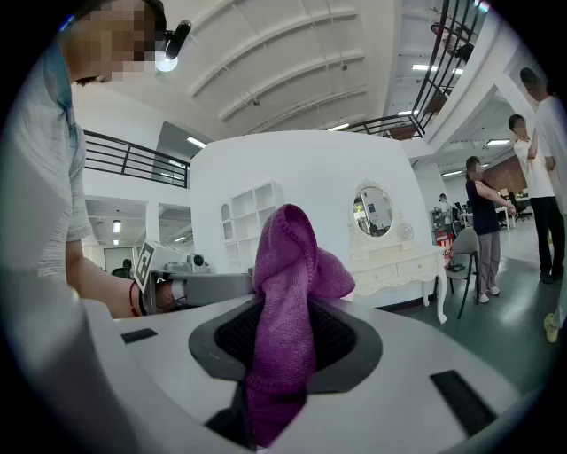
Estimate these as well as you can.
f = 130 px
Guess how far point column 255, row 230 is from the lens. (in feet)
It's about 6 ft away.
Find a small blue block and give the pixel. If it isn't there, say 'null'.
null
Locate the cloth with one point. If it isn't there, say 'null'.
column 288, row 292
